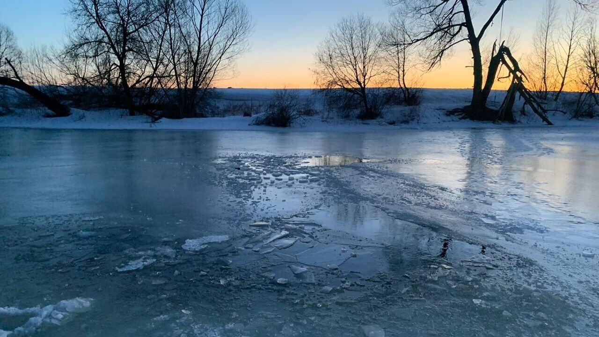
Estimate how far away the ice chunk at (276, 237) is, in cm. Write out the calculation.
Endpoints: (263, 244), (287, 231)
Real span: about 32.1 cm
Span in the image = sqrt((287 - 263)^2 + (244 - 231)^2) = 27 px
Focal length: about 400 px
Depth = focal length * real span / span in the image = 400 * 32.1 / 27 = 475.6 cm
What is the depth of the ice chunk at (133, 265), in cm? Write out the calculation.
Endpoints: (116, 271), (156, 259)
Real span: about 40.5 cm
Span in the image = sqrt((156 - 116)^2 + (271 - 259)^2) = 42 px
Depth = focal length * real span / span in the image = 400 * 40.5 / 42 = 385.7 cm
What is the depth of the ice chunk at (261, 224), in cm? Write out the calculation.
Endpoints: (249, 224), (270, 224)
Real span: about 27.1 cm
Span in the image = 270 - 249 = 21 px
Depth = focal length * real span / span in the image = 400 * 27.1 / 21 = 516.2 cm
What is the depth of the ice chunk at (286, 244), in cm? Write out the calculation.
Endpoints: (273, 246), (298, 238)
Real span: about 29.3 cm
Span in the image = sqrt((298 - 273)^2 + (246 - 238)^2) = 26 px
Depth = focal length * real span / span in the image = 400 * 29.3 / 26 = 450.8 cm
